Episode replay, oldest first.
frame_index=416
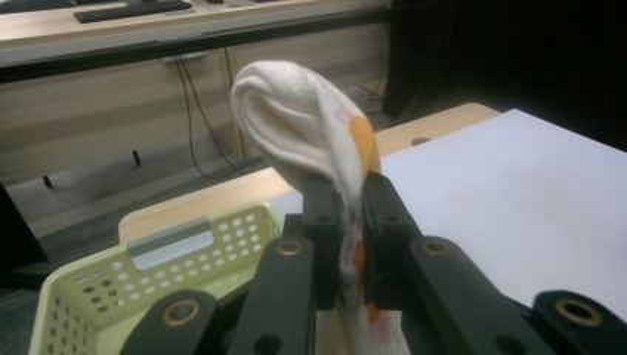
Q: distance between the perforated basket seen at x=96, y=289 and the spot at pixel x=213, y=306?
Around 32.2cm
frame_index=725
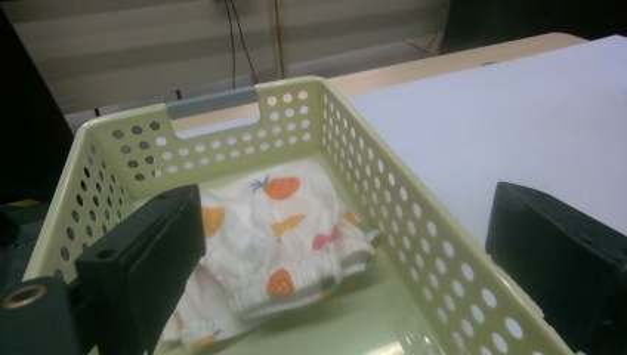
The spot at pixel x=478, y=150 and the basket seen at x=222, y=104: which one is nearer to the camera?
The basket seen at x=222, y=104
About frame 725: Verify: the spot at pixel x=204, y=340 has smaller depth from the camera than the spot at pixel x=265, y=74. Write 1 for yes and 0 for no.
1
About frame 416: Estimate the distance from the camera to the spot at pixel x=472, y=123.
Around 69.6cm
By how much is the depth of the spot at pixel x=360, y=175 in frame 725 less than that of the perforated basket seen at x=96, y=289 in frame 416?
4.3cm
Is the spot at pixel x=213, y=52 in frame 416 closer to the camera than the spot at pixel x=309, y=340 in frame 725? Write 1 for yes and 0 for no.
0
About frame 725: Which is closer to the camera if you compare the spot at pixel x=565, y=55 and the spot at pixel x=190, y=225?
The spot at pixel x=190, y=225
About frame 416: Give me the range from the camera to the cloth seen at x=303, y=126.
Around 10.6cm
